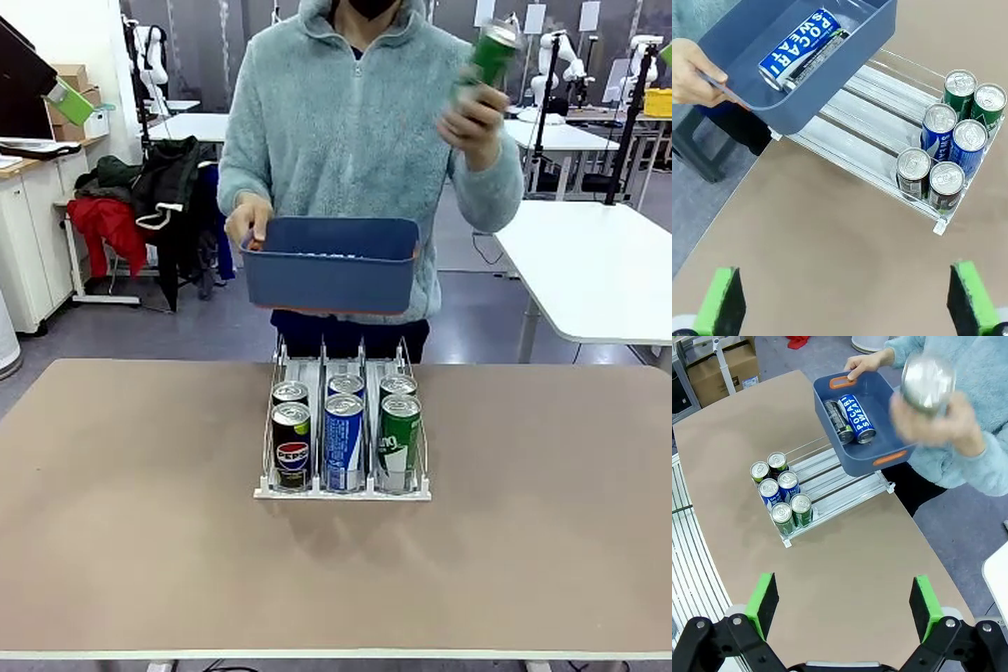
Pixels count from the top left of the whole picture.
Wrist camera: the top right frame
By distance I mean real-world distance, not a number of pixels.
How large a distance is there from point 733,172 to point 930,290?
4.442 feet

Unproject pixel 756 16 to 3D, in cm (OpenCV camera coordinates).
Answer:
(-13.9, -24.6, 59.5)

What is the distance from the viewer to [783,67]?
0.550 meters

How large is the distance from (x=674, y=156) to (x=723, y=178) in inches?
13.39

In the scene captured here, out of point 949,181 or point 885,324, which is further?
point 885,324

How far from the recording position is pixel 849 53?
1.718 ft

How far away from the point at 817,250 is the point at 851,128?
238 millimetres

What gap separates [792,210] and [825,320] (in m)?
0.208

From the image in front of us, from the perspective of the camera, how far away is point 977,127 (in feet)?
1.809

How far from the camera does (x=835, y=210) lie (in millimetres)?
694

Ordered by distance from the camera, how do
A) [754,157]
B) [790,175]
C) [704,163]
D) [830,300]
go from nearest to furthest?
[830,300]
[790,175]
[704,163]
[754,157]

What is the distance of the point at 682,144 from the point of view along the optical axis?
1494mm

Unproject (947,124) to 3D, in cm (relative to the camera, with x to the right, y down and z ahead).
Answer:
(16.1, -6.5, 56.3)

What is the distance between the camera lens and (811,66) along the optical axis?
1.816 ft

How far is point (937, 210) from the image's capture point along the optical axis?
24.65 inches

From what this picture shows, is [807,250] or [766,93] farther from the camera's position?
[807,250]

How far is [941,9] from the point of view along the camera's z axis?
821 millimetres
